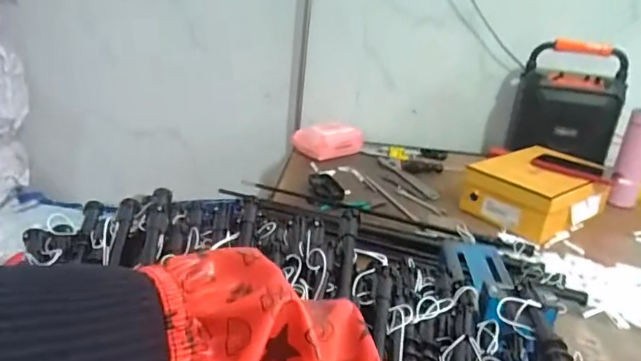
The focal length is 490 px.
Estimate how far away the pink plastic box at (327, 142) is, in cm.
132.1
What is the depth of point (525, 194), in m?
1.04
